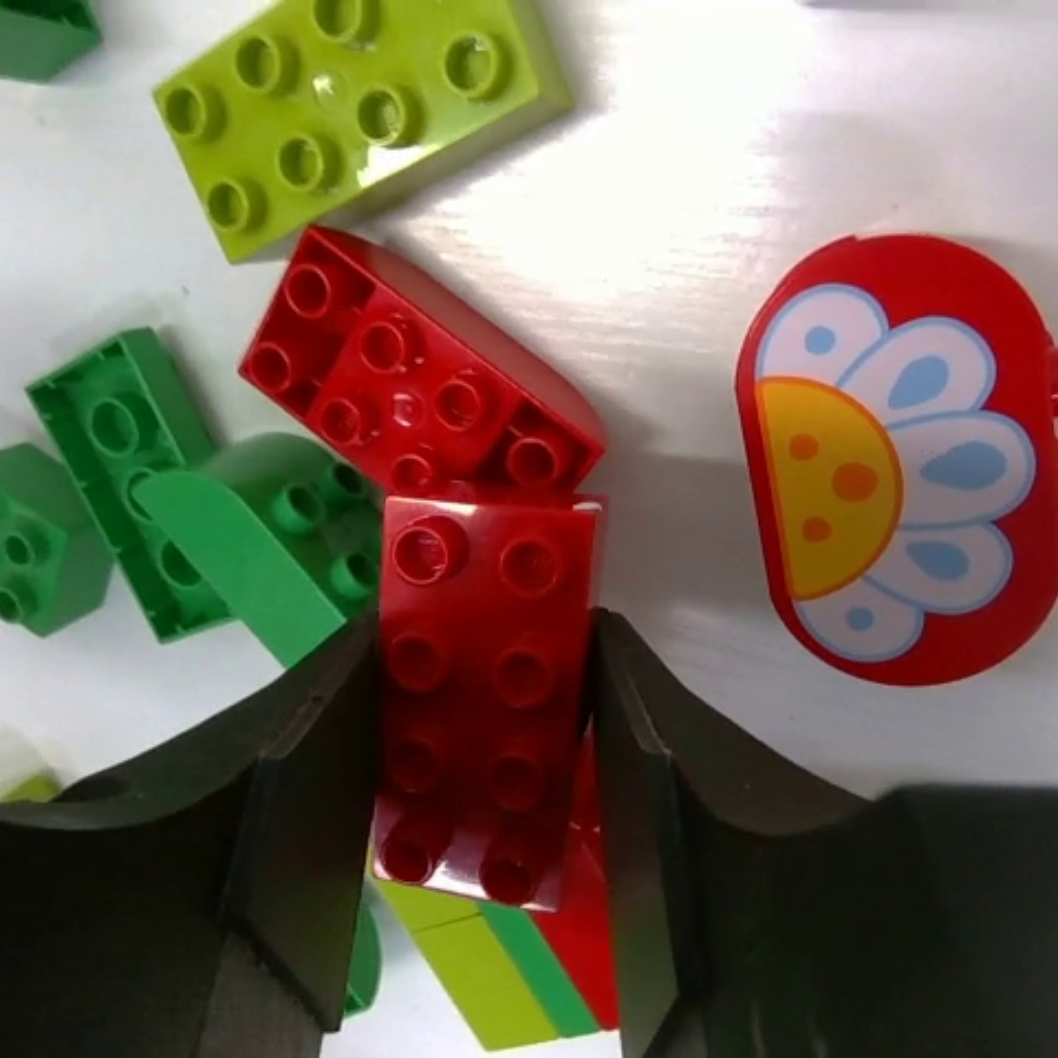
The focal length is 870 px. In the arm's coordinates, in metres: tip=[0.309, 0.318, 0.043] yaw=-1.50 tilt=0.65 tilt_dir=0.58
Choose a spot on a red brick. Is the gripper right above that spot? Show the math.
Red brick: pixel (481, 728)
Spot straight below the gripper: (487, 633)
Offset right in the picture ≈ 0.009 m
Offset up in the picture ≈ -0.005 m
Picture right, in the arm's axes = (cos(yaw), sin(yaw)) = (cos(-1.50), sin(-1.50)) = (0.071, -0.997)
Picture up, in the arm's axes = (-sin(yaw), cos(yaw)) = (0.997, 0.071)
Move = offset right * picture right + offset up * picture up = 0.009 * (0.071, -0.997) + (-0.005) * (0.997, 0.071) = (-0.004, -0.009) m
Goal = tip + move = (0.309, 0.318) + (-0.004, -0.009) = (0.305, 0.309) m
Length of the move = sqrt((-0.004)^2 + (-0.009)^2) = 0.010 m
Lined up (within 0.02 m)? 0.010 < 0.02, so yes
